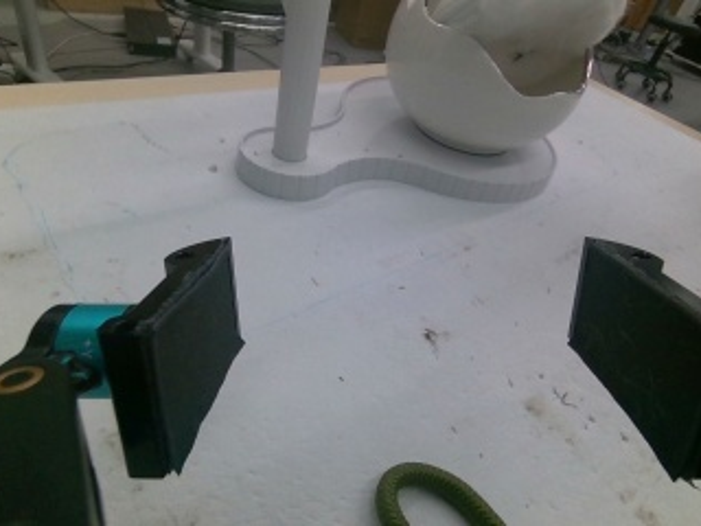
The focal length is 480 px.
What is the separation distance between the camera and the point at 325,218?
0.861 feet

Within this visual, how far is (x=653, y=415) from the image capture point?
0.077 metres

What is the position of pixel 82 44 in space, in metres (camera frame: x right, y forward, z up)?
(-1.042, 1.864, 0.847)

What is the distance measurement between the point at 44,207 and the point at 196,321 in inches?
7.24

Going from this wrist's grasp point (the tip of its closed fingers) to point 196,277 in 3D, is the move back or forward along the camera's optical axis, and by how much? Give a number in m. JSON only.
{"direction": "back", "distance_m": 0.026}

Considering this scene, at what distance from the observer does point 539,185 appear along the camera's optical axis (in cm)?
33.0

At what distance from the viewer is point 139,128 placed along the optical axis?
29.3cm

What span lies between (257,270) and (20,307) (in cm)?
9.1

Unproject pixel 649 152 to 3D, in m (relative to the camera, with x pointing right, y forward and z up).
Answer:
(0.292, 0.452, 0.108)

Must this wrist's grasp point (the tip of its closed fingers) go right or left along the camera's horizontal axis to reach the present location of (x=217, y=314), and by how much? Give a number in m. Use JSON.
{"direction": "left", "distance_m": 0.039}

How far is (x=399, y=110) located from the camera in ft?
1.192

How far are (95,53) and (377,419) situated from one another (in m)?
2.101

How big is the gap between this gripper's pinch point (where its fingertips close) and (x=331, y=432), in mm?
78

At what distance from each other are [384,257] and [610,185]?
0.238 metres

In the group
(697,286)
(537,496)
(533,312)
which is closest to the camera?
(537,496)

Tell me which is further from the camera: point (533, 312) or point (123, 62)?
point (123, 62)

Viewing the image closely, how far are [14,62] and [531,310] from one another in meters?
1.869

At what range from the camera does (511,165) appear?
13.04 inches

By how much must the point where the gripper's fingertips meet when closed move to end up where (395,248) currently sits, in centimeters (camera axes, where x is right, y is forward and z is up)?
(1.1, 14.1, 1.5)

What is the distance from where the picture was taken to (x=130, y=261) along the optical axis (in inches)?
8.23

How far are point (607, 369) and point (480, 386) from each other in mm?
110

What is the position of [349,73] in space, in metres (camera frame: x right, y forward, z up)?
(-0.001, 0.439, 0.175)

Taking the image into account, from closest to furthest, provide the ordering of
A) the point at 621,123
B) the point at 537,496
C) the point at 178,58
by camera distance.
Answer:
the point at 537,496
the point at 621,123
the point at 178,58

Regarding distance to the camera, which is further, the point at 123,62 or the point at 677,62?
the point at 677,62

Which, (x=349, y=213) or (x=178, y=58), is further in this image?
(x=178, y=58)

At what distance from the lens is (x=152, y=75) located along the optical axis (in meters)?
1.796

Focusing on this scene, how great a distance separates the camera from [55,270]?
0.647 feet
